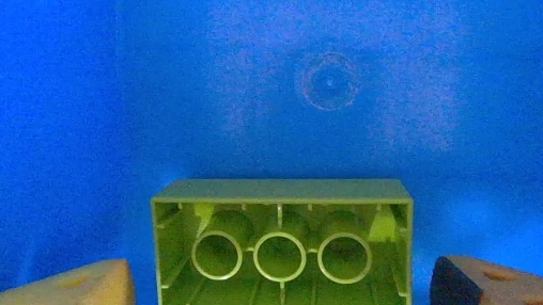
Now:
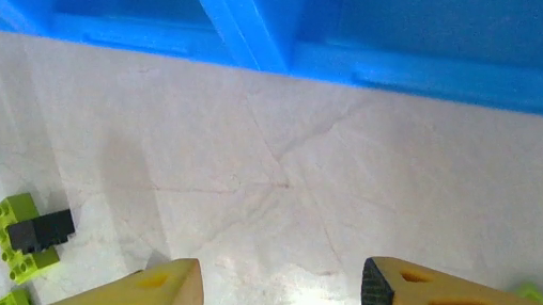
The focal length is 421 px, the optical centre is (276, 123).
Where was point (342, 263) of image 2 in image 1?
out of view
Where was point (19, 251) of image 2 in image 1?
out of view
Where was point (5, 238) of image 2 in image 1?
out of view
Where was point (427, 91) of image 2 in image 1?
out of view
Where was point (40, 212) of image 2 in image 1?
out of view
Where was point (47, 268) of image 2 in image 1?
out of view
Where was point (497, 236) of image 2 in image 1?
out of view
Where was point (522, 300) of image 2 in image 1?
on the gripper
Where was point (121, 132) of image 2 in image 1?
out of view
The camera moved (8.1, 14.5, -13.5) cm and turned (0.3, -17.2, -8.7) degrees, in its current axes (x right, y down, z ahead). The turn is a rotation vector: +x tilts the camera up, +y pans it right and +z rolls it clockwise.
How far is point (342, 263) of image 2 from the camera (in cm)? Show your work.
Match in image 1: out of view, so can't triangulate
Depth by eye ~ 23.2 cm
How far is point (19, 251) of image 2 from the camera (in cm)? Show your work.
Match in image 1: out of view, so can't triangulate
Depth by eye ~ 31.3 cm
